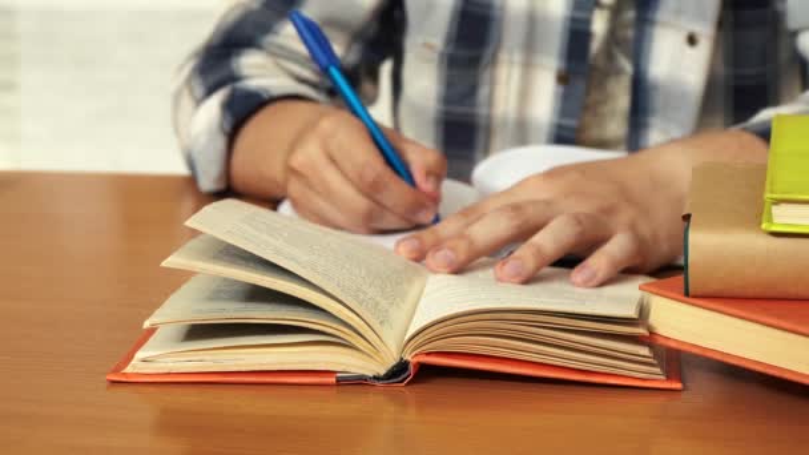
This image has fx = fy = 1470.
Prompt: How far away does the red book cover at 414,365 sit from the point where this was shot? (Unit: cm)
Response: ~64.2 centimetres.

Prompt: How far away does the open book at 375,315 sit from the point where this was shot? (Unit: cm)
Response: ~64.7 centimetres.

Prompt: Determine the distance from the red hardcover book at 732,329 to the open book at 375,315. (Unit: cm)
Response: ~15.5 centimetres.

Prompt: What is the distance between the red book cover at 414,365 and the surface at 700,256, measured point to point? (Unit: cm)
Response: ~13.3 centimetres.

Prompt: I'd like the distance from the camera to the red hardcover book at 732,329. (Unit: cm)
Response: ~63.1 centimetres.

